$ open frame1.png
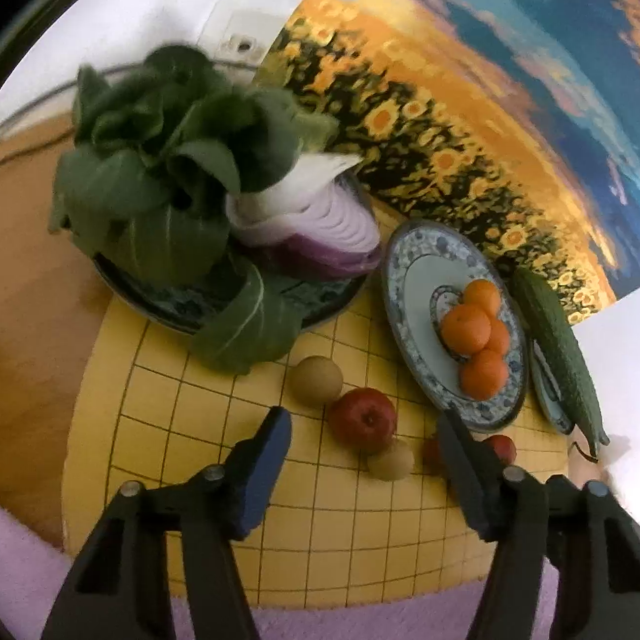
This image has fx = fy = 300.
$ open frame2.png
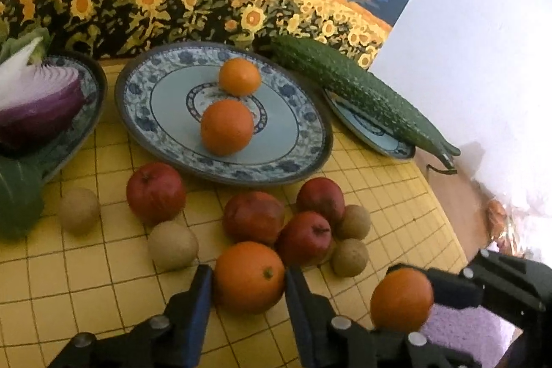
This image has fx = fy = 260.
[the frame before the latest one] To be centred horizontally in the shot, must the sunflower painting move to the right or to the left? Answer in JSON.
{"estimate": "left"}
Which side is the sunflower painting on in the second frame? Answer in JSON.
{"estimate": "left"}
